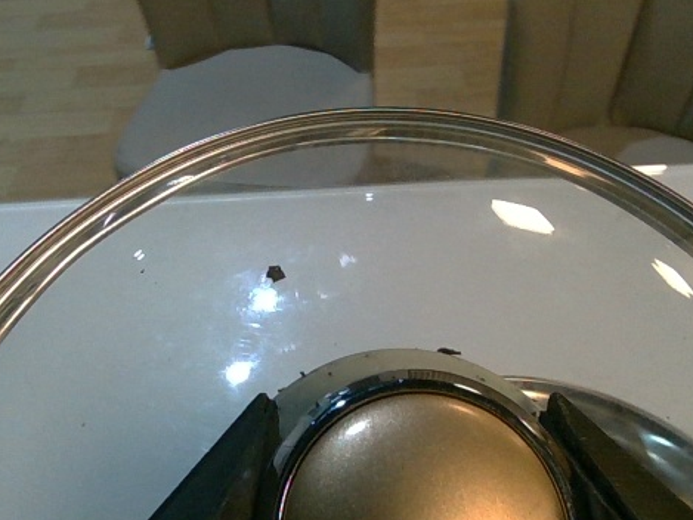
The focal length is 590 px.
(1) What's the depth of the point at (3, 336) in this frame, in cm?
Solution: 14.5 cm
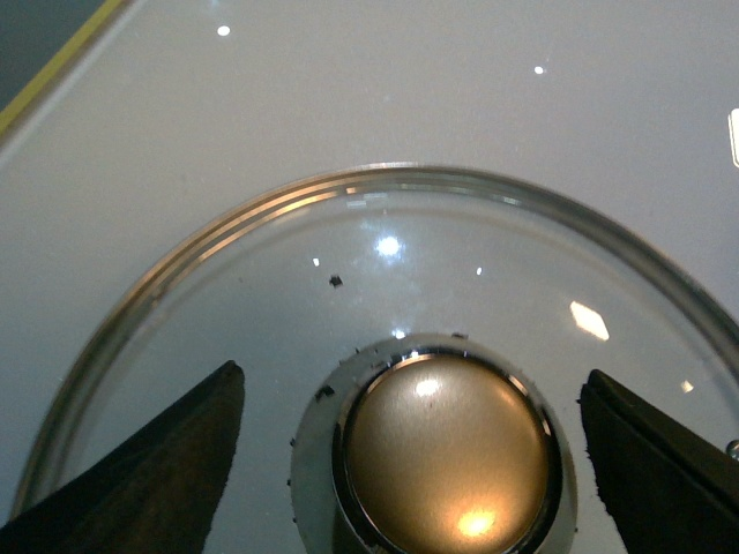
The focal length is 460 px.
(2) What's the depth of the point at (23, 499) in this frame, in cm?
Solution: 13.8 cm
